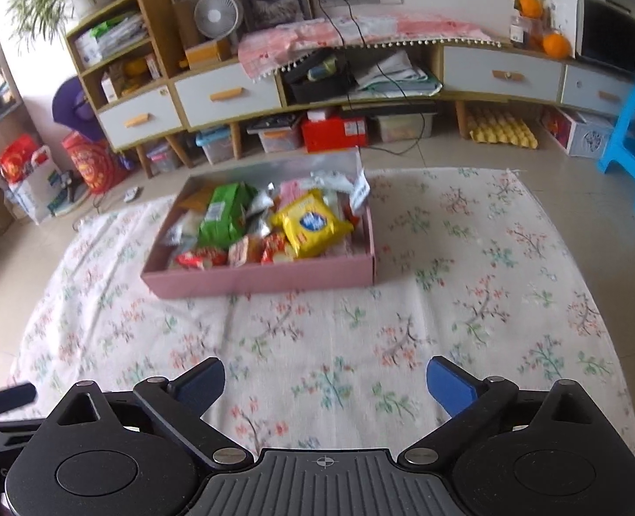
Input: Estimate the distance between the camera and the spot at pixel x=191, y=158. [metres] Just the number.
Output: 1.279
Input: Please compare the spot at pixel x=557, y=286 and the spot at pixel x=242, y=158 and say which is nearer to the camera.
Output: spot at pixel x=557, y=286
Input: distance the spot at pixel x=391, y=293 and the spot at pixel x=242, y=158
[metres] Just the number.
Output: 1.085
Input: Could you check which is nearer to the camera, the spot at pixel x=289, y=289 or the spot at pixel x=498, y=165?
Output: spot at pixel x=289, y=289
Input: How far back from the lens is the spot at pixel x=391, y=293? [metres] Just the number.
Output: 0.314
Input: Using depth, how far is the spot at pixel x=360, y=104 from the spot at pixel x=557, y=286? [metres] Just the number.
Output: 0.922
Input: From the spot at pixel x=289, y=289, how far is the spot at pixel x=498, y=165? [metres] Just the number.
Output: 0.973
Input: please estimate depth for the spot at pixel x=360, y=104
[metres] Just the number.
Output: 1.013
